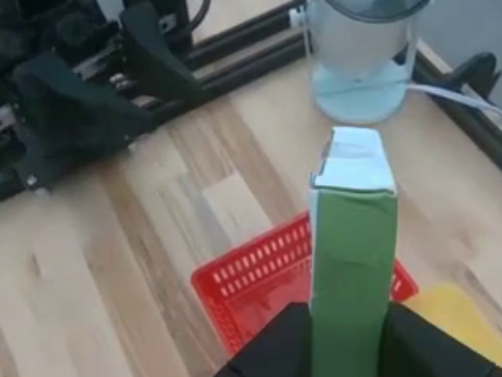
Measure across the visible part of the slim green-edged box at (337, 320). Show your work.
True size ≈ 1.3 cm
Edges: (312, 320), (382, 322)
Apparent size = sqrt((382 - 312)^2 + (322 - 320)^2) = 70 px
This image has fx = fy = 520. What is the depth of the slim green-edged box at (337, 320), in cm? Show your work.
Distance from the camera = focal length * true size / apparent size = 520 * 1.3 / 70 = 9.7 cm
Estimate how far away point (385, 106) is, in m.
0.555
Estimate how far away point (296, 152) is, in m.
0.546
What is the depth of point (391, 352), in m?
0.091
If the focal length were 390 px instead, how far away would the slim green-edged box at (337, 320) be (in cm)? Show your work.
Distance from the camera = focal length * true size / apparent size = 390 * 1.3 / 70 = 7.2 cm
